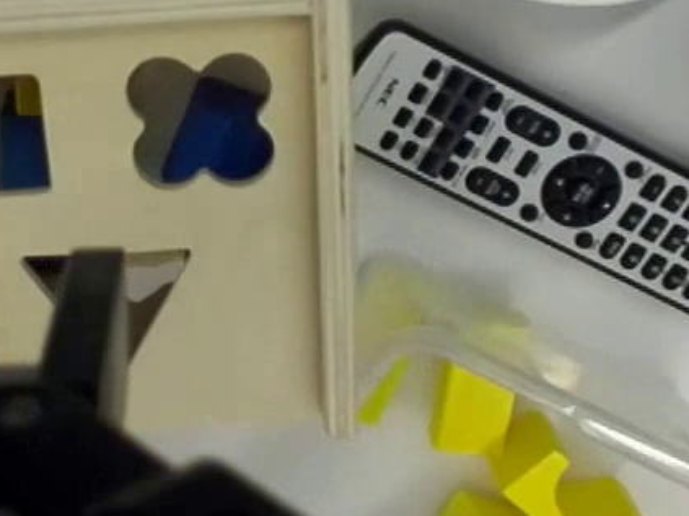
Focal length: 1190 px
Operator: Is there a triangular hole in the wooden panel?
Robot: Yes, the wooden panel has a triangular hole.
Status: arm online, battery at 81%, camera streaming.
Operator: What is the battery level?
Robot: The battery is at 81%.
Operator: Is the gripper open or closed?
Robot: Can't tell from this view.
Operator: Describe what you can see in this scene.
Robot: A light wooden box with shaped cut-outs sits on the left of a pale surface, with a dark, blurry part of the gripper in front of it. To the right are a remote control with black buttons and several yellow blocks near a clear plastic edge.
Operator: Check which of point (179,241) and point (399,230) is farther from the camera.
Robot: point (399,230)
